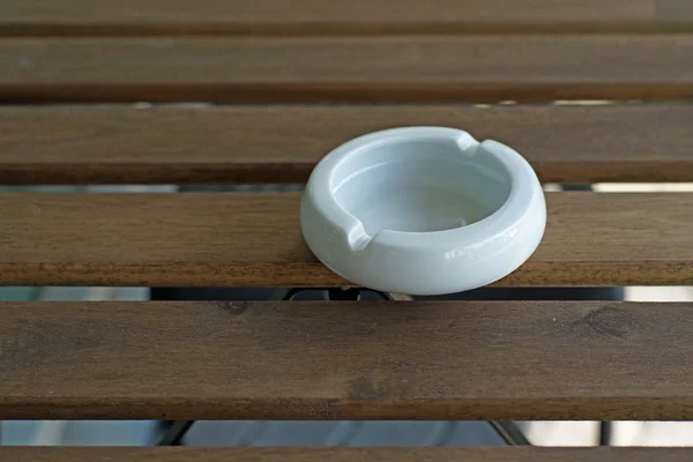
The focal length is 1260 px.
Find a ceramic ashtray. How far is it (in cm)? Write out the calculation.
Position in the image: (423, 210)
Endpoints: (300, 210), (545, 210)
Apparent size = 545 − 300 = 245 px
Actual size ≈ 10.5 cm
Distance from the camera = focal length × actual size / apparent size = 1260 × 10.5 / 245 = 54.0 cm
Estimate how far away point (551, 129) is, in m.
0.63
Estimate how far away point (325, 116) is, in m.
0.65
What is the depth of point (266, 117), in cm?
64.7
